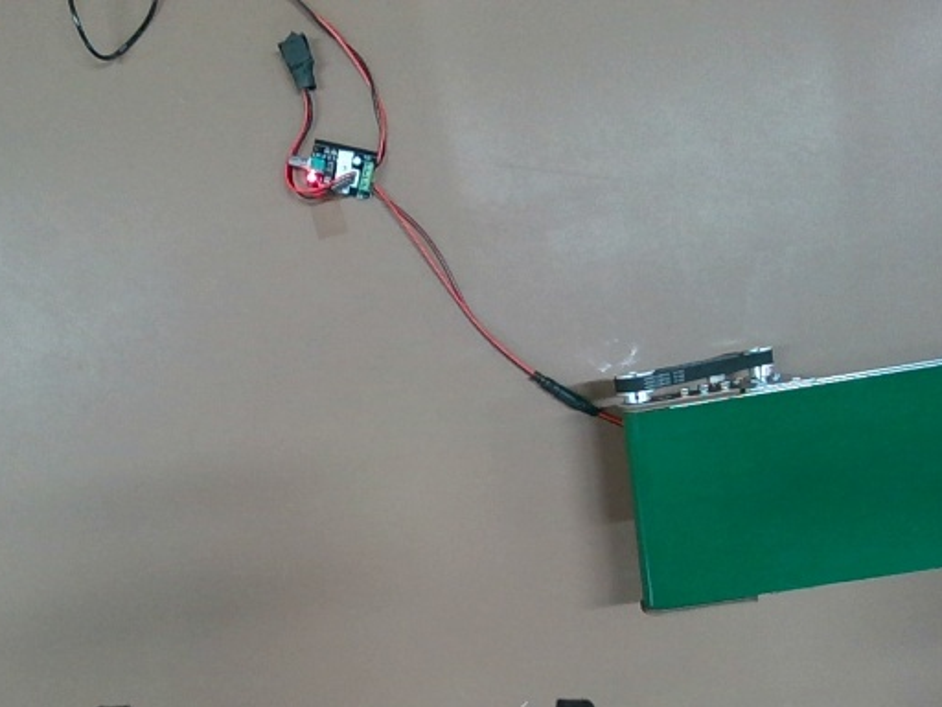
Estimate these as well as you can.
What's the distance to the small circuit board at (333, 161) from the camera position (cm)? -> 53.0
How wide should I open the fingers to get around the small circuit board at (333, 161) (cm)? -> 3.3
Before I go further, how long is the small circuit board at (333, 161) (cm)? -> 4.8
